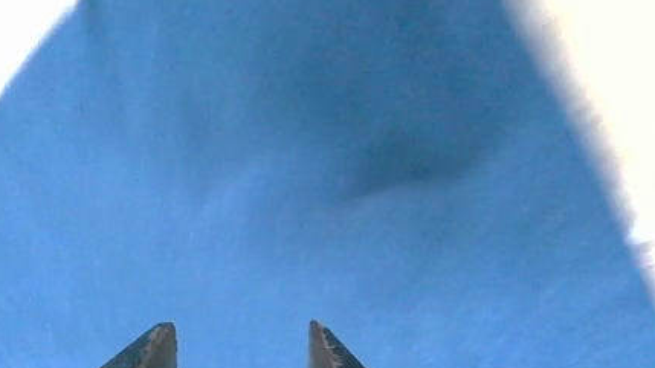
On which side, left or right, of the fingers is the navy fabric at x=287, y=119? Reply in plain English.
Relative to the end effector, the navy fabric at x=287, y=119 falls on the right.
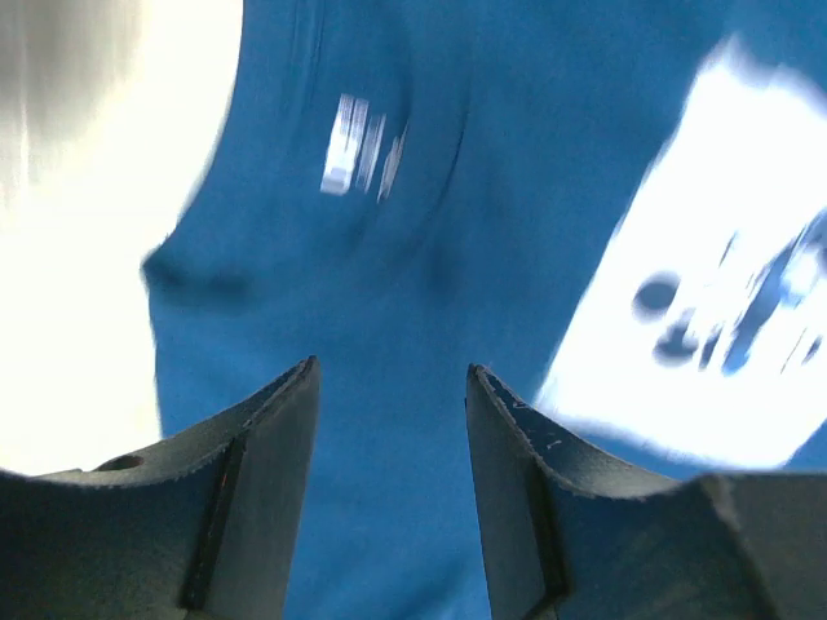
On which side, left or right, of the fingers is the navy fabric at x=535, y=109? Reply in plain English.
Relative to the end effector, the navy fabric at x=535, y=109 falls on the right.
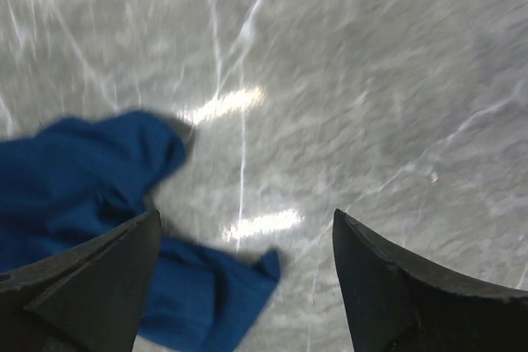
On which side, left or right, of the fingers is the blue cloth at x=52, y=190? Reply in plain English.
Relative to the end effector, the blue cloth at x=52, y=190 falls on the left.
